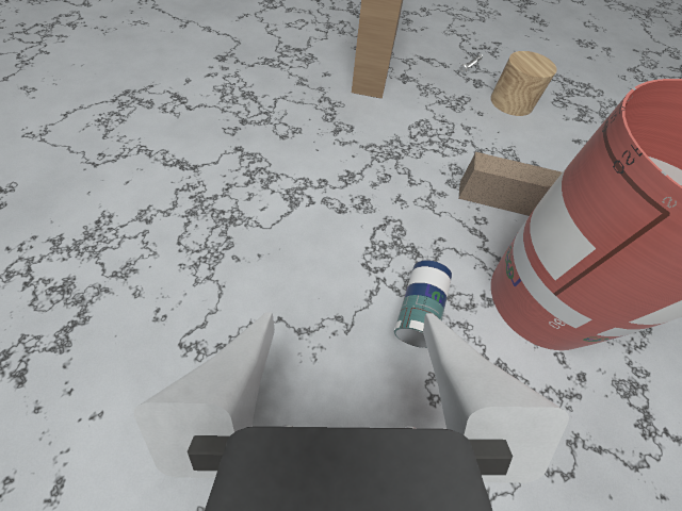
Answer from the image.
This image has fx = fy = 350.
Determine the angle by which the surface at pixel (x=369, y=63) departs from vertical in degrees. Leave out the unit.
0
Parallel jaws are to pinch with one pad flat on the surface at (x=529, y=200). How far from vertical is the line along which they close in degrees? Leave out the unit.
90
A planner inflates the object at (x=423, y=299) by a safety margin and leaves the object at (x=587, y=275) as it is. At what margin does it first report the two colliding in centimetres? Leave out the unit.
3.1
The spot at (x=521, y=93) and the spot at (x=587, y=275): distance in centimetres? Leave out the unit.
25.1
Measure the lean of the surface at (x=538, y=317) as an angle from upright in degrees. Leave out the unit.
6
